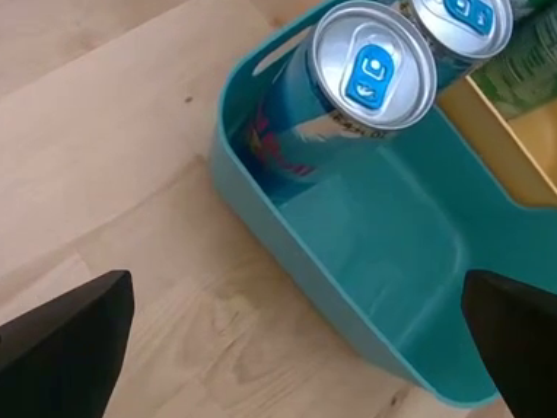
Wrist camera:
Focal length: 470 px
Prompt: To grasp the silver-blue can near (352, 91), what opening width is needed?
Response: 46 millimeters.

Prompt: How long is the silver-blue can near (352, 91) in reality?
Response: 95 millimeters.

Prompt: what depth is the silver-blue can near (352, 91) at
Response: 173 millimeters.

